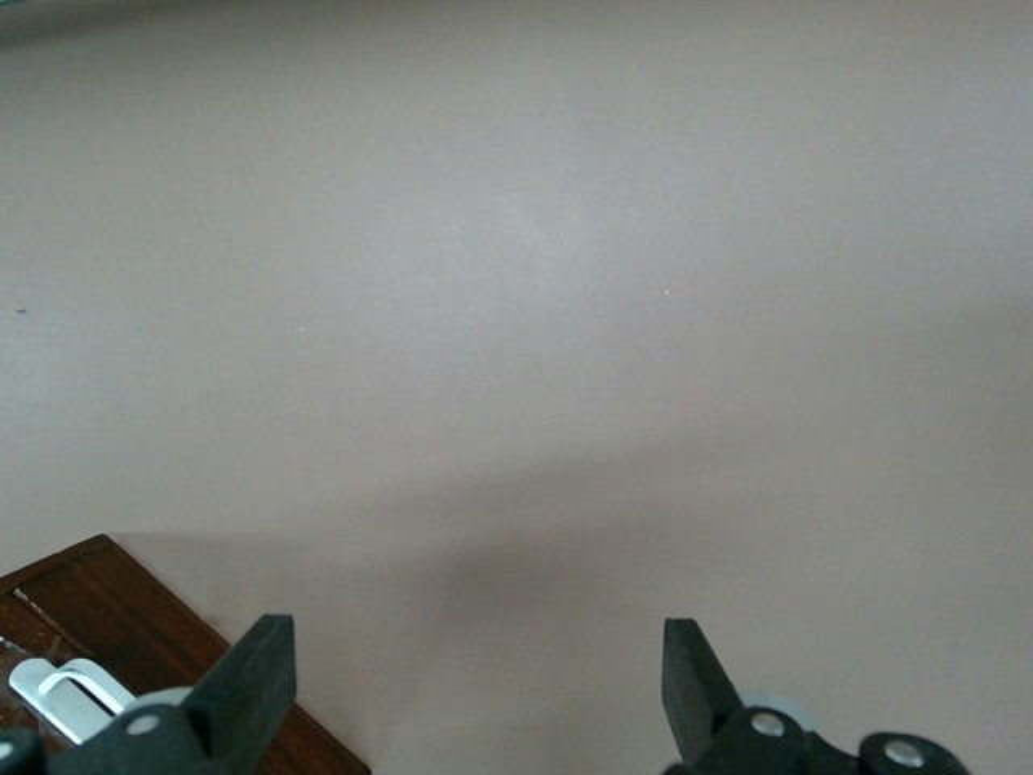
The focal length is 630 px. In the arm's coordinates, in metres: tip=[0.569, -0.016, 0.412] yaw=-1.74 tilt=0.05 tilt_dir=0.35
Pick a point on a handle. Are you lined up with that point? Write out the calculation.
Handle: pixel (73, 695)
Where the gripper would land: (517, 398)
Offset right in the image: about -0.309 m
Offset up in the image: about -0.185 m
Image right, in the arm's axes = (cos(yaw), sin(yaw)) = (cos(-1.74), sin(-1.74)) = (-0.168, -0.986)
Image up, in the arm's axes = (-sin(yaw), cos(yaw)) = (0.986, -0.168)
Move = offset right * image right + offset up * image up = -0.309 * (-0.168, -0.986) + (-0.185) * (0.986, -0.168) = (-0.130, 0.336) m
Goal = tip + move = (0.569, -0.016) + (-0.130, 0.336) = (0.439, 0.320) m
Distance to move = sqrt((-0.130)^2 + 0.336^2) = 0.360 m
Lined up (within 0.02 m)? 0.360 >= 0.02, so no
